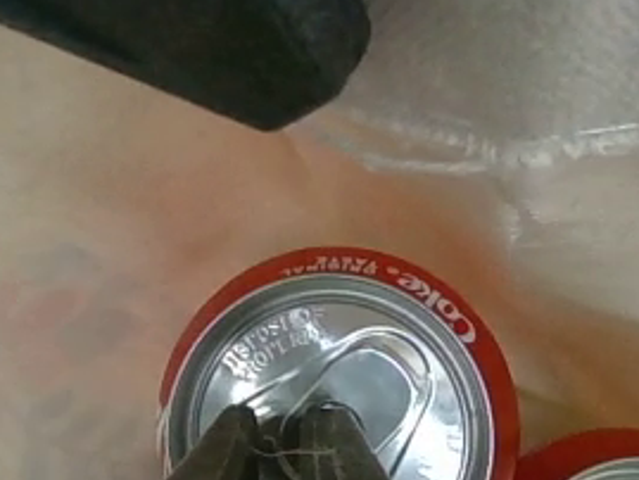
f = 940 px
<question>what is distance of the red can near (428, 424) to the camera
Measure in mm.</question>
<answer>around 155 mm</answer>
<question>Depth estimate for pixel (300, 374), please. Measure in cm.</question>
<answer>around 15.8 cm</answer>
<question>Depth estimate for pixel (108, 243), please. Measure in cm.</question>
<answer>around 27.5 cm</answer>
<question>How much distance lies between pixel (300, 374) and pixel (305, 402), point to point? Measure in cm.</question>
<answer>around 0.5 cm</answer>
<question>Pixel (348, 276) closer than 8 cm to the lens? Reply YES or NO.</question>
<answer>NO</answer>
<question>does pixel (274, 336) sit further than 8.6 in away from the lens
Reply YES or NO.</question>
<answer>NO</answer>
